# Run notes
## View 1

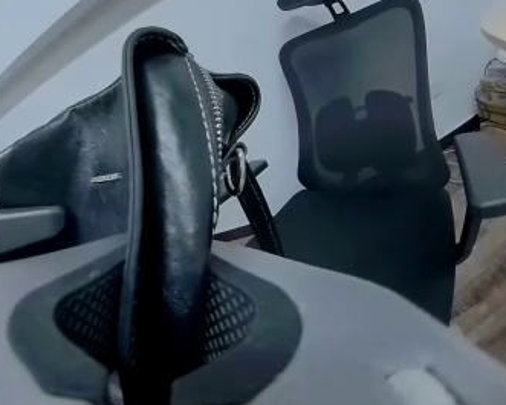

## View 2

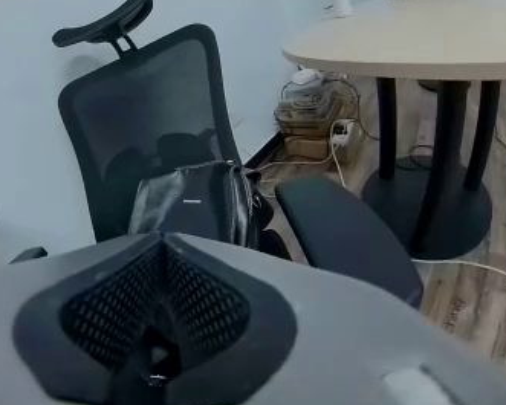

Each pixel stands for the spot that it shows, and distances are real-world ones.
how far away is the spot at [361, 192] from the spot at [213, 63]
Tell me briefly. It's about 95.1 centimeters.
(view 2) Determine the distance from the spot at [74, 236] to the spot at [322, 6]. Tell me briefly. Estimated: 229.4 centimeters.
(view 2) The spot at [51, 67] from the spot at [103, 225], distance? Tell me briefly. 56.6 centimeters
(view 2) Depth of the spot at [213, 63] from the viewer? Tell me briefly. Roughly 51.8 centimeters.
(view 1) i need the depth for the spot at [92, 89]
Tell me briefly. Somewhere near 85.8 centimeters.
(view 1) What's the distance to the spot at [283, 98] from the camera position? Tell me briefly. Maybe 100.9 centimeters.
